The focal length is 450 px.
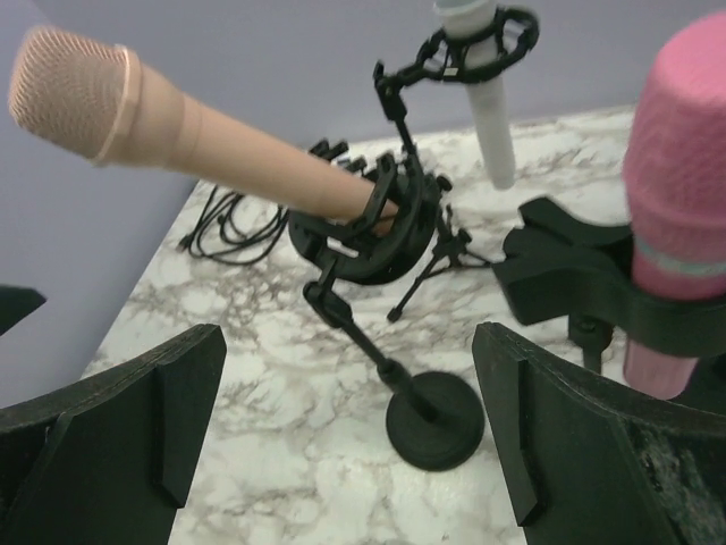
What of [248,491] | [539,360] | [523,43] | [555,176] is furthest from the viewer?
[555,176]

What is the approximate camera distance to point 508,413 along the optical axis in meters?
0.117

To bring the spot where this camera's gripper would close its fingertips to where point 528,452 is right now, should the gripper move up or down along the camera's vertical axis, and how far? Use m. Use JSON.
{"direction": "down", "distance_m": 0.022}

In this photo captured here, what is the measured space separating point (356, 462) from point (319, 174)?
372 mm

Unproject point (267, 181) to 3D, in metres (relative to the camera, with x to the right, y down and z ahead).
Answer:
(-0.051, -0.049, 0.231)

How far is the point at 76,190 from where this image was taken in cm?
82.7

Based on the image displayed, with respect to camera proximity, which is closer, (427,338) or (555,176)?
(427,338)

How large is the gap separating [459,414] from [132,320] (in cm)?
64.2

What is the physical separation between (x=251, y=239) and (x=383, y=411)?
0.427 meters

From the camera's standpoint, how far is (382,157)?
260 mm

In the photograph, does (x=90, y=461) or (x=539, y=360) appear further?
(x=539, y=360)

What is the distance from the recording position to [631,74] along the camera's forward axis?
0.615m

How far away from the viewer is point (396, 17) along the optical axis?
0.635 meters

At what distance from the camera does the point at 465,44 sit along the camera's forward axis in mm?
359

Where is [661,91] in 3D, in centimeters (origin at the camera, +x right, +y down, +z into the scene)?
(7.2, -4.5, 10.7)

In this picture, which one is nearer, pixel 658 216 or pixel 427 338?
pixel 658 216

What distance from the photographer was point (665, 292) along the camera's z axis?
0.159 m

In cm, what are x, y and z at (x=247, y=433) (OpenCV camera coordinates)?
(-15.5, 20.8, 58.4)

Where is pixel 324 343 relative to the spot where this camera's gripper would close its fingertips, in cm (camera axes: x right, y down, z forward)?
(-5.1, 7.5, 46.8)

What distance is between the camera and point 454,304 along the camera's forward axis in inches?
22.48

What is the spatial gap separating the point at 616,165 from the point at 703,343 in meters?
0.501

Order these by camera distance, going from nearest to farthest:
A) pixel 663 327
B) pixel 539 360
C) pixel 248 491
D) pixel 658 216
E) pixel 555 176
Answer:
pixel 539 360
pixel 658 216
pixel 663 327
pixel 248 491
pixel 555 176

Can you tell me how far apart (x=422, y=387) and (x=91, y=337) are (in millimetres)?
682

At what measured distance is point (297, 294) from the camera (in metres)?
0.691

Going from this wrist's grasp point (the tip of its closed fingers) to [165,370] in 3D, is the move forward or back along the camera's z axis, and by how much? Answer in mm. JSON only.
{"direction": "back", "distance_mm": 44}

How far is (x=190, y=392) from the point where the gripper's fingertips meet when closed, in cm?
5.2

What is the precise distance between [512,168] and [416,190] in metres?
0.246
